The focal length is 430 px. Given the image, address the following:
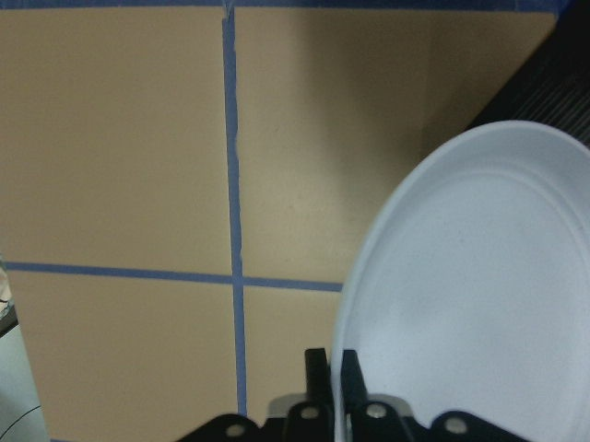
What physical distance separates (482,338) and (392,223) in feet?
0.275

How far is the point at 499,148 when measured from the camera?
186 millimetres

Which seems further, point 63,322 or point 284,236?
point 63,322

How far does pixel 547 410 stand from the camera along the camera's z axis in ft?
0.740

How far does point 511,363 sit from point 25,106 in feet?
1.354

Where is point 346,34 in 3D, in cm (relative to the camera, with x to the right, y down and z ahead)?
(3.6, -13.9, 31.6)

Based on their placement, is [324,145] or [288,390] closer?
[324,145]

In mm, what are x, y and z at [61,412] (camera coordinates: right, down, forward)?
(-270, 217, 487)

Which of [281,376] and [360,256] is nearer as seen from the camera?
[360,256]

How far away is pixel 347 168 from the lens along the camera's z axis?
0.351m

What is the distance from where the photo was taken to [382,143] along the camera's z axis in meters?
0.340

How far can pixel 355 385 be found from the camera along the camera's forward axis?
0.426ft

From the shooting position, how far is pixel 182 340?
1.416 ft

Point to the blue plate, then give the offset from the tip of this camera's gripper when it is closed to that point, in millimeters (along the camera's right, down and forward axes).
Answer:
(470, 296), offset (71, -22, 45)

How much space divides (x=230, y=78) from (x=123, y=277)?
8.53 inches

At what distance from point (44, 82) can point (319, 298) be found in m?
0.302

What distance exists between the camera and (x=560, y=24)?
0.293m

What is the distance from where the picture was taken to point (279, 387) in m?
0.439
